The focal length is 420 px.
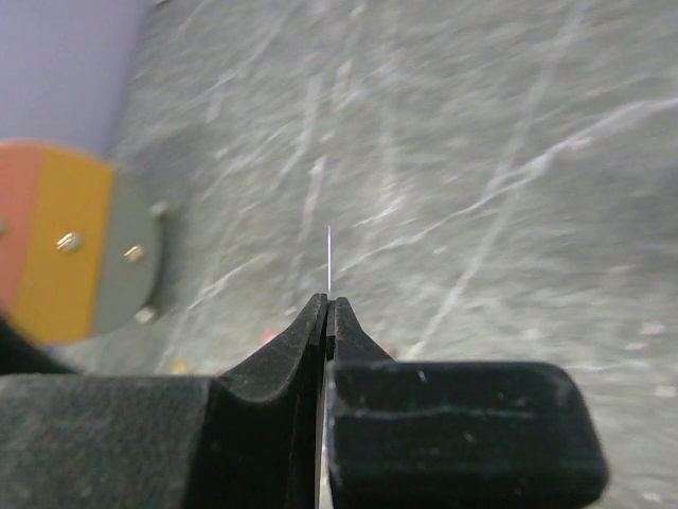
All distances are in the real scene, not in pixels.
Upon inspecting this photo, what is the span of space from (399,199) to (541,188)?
0.13 metres

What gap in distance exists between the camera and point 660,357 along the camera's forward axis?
0.908 ft

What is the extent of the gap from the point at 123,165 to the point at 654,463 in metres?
0.80

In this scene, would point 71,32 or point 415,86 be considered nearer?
point 415,86

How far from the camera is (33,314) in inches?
17.59

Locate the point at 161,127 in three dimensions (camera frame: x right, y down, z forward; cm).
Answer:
(-30.3, -20.2, 67.7)

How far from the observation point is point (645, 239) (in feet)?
0.96

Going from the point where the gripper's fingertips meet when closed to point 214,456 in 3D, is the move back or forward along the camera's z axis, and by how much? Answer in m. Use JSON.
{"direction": "back", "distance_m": 0.117}

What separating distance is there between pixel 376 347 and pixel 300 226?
38.8 cm

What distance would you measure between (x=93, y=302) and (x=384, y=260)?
0.36m

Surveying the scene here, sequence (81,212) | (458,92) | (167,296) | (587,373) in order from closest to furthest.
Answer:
1. (587,373)
2. (458,92)
3. (81,212)
4. (167,296)

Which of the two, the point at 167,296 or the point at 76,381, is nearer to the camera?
the point at 76,381

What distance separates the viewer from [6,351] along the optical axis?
303 mm

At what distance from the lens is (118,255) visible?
1.726ft

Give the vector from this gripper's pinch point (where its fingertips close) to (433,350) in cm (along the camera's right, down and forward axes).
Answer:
(7.9, 6.9, 21.3)

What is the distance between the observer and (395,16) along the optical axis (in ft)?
1.50

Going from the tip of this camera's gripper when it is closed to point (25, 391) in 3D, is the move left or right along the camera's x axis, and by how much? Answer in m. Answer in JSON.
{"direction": "left", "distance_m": 0.023}

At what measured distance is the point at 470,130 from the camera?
0.38 m

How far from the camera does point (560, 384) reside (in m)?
0.03

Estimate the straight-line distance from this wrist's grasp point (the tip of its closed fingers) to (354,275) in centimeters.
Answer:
27.3

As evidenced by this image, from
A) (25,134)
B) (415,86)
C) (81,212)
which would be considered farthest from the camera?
(25,134)

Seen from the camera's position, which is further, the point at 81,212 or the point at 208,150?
the point at 208,150

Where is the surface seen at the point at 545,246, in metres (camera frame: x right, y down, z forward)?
(0.157, -0.004, 0.330)

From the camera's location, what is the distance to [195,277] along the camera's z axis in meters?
0.56

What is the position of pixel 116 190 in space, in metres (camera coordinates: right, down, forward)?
(-0.299, -0.079, 0.535)

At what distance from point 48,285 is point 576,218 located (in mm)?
534

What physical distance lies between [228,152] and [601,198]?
1.469 ft
